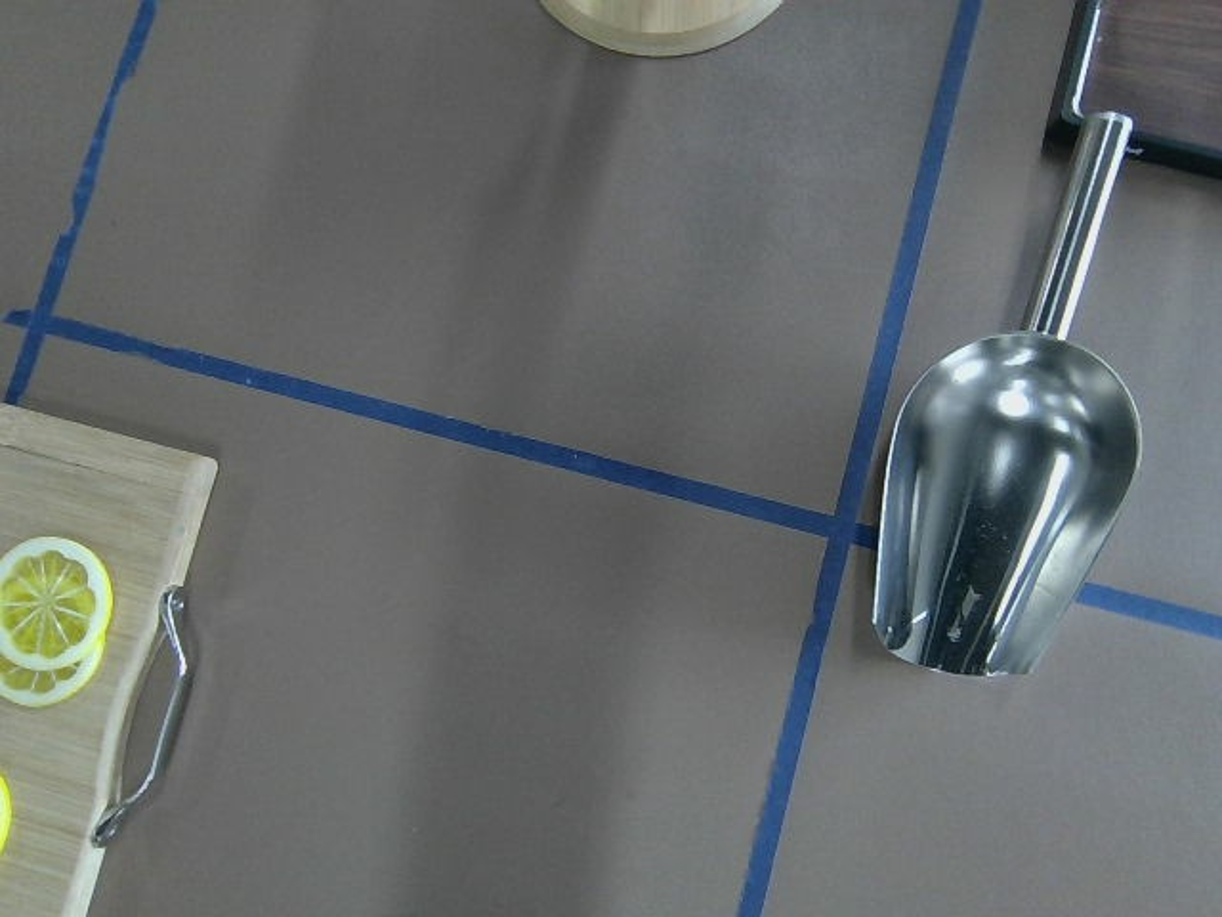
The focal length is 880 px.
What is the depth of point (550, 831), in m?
0.392
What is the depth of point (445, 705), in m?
0.401
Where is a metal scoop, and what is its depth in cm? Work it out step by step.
Pixel: (1005, 507)
Endpoints: (941, 358), (1141, 439)
Span in the image = sqrt((1141 - 941)^2 + (439 - 358)^2) = 216 px
True span: about 8.5 cm
Distance from the camera = focal length * true span / span in the image = 880 * 8.5 / 216 = 34.6 cm
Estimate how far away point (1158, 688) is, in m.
0.384
